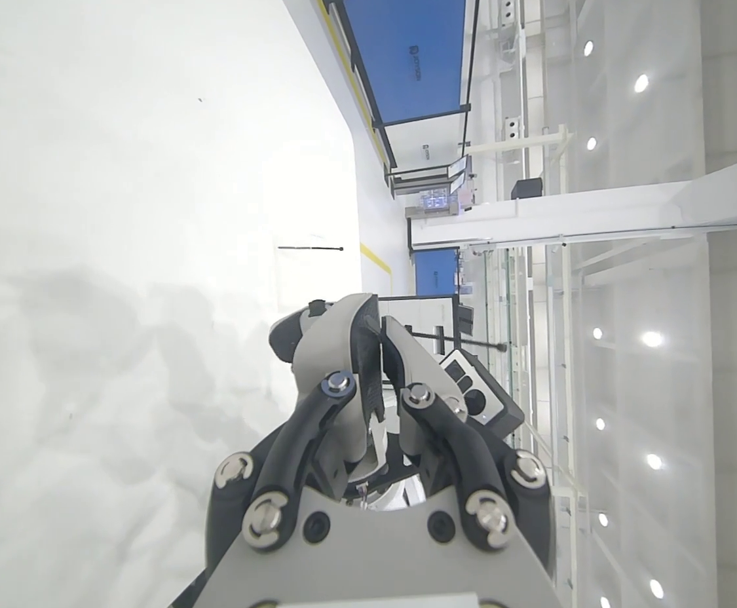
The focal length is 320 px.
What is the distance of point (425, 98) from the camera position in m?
2.690

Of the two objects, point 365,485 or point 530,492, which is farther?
point 365,485

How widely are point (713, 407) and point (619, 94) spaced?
341.6cm

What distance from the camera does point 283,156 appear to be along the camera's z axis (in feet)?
1.216

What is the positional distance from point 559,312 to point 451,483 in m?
5.126

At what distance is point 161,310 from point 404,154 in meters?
3.792

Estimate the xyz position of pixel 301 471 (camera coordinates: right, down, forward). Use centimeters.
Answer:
(-1.6, 3.9, 6.8)

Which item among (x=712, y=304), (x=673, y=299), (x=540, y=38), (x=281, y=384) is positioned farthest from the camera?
(x=540, y=38)

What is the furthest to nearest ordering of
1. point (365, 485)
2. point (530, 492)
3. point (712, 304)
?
point (712, 304) > point (365, 485) > point (530, 492)

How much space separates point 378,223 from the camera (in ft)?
10.399

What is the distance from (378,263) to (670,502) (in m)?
3.837

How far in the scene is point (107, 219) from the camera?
176 mm

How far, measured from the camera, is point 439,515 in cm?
5.9

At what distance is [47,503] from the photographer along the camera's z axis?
5.32 inches

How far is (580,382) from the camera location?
4.125 m

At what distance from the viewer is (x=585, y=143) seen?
3.724 meters

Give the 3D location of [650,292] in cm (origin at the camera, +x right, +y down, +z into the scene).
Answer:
(309.3, -13.2, 310.5)

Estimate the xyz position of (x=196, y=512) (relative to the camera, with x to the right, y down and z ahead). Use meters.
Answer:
(-0.128, 0.154, 0.215)

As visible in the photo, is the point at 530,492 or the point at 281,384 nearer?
the point at 530,492

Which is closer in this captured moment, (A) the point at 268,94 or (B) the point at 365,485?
(B) the point at 365,485

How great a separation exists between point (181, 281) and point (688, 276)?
4088 millimetres

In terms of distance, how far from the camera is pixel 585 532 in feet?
12.397

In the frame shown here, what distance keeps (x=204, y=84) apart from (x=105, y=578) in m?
0.343
